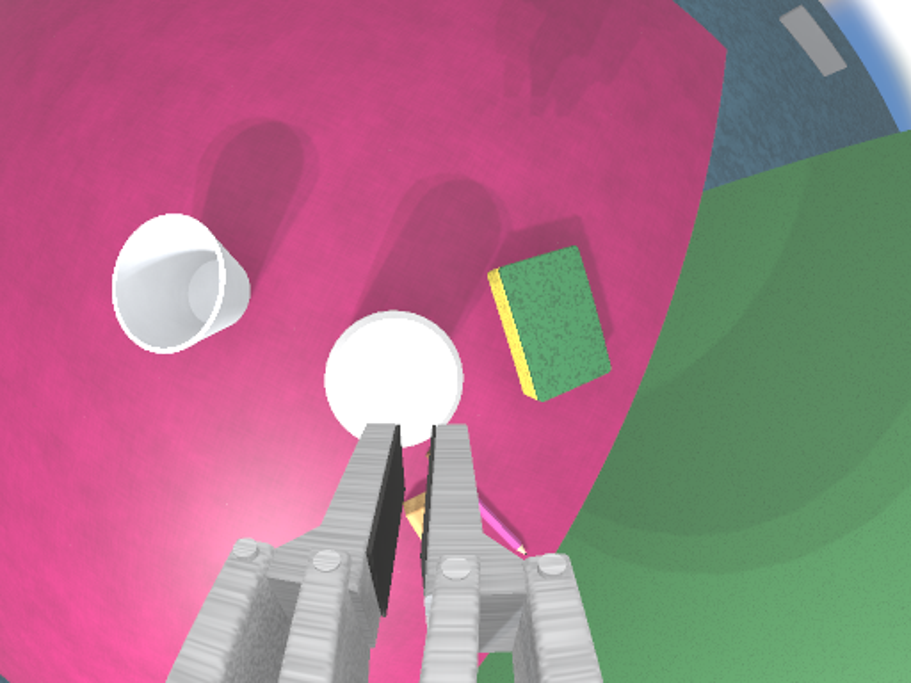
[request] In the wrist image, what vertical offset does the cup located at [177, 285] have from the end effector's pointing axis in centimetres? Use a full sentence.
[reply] Looking through the wrist camera, the vertical separation between the gripper's forward line and the cup located at [177, 285] is 2 centimeters up.
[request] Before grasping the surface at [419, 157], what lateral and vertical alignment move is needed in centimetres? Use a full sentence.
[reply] To center the surface at [419, 157] on the tool axis, the gripper moves 2 centimeters left and 10 centimeters up.
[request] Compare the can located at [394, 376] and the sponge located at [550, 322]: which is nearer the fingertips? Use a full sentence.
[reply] If you compare the can located at [394, 376] and the sponge located at [550, 322], the one nearest the gripper jaws is the can.
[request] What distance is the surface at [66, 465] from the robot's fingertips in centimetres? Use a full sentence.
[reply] The surface at [66, 465] is located 41 centimeters from the end effector's fingertips.
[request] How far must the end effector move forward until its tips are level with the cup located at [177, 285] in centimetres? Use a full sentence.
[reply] The remaining forward travel before the fingers are even with the cup located at [177, 285] is 16 centimeters.
